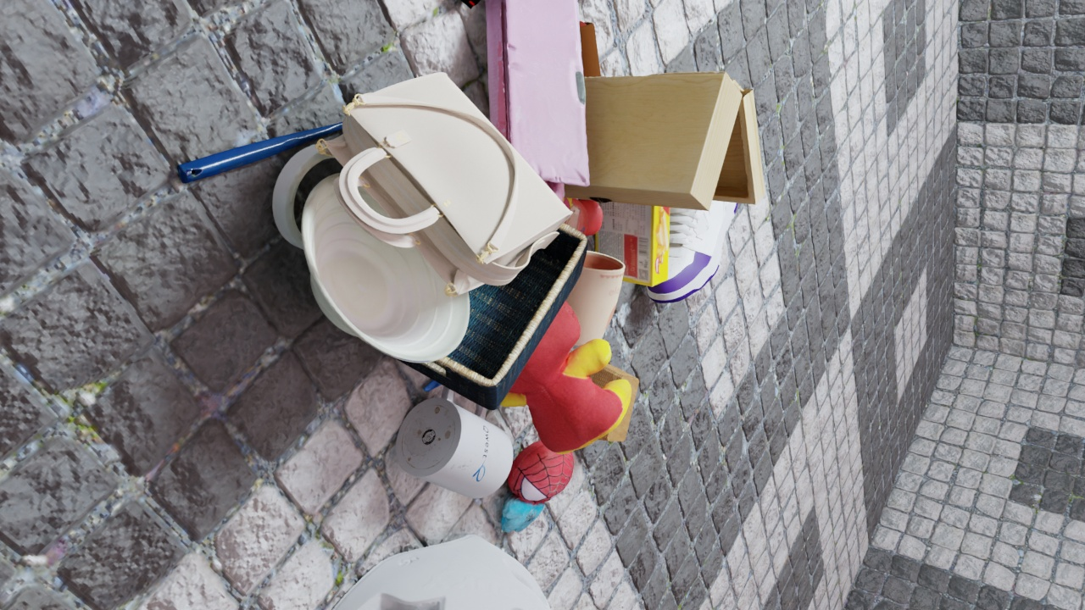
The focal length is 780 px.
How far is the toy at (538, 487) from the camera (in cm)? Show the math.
Endpoints: (540, 440), (505, 532)
Actual span ≈ 12.3 cm
Span in pixels = √((540 - 505)² + (532 - 440)²) = 98 px
Distance = focal length × actual span / span in pixels = 780 × 12.3 / 98 = 97.9 cm
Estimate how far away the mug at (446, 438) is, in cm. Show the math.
Endpoints: (406, 414), (503, 484)
Actual span ≈ 12.7 cm
Span in pixels = √((503 - 406)² + (484 - 414)²) = 120 px
Distance = focal length × actual span / span in pixels = 780 × 12.7 / 120 = 82.5 cm
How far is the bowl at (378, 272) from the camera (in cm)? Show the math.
Endpoints: (303, 210), (456, 349)
Actual span ≈ 17.6 cm
Span in pixels = √((456 - 303)² + (349 - 210)²) = 207 px
Distance = focal length × actual span / span in pixels = 780 × 17.6 / 207 = 66.3 cm
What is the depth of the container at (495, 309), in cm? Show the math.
Endpoints: (564, 224), (458, 394)
Actual span ≈ 19.6 cm
Span in pixels = √((564 - 458)² + (394 - 224)²) = 200 px
Distance = focal length × actual span / span in pixels = 780 × 19.6 / 200 = 76.4 cm
